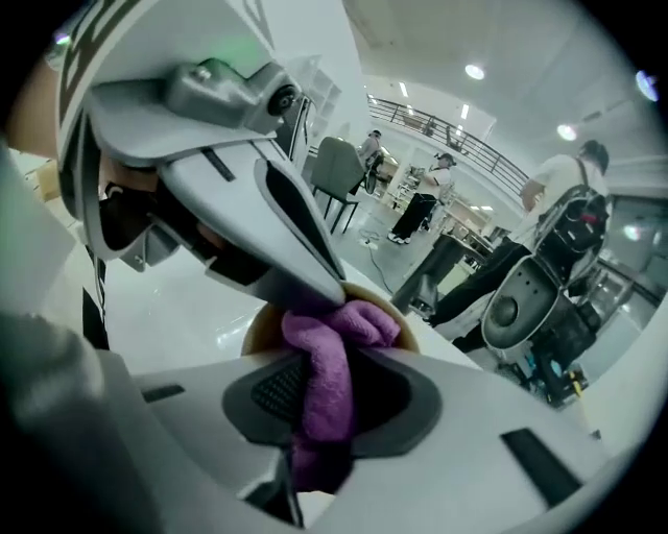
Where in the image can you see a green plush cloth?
There isn't a green plush cloth in this view.
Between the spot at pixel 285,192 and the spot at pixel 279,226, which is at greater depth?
the spot at pixel 285,192
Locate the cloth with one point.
355,321
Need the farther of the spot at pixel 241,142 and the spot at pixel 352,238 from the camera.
the spot at pixel 352,238
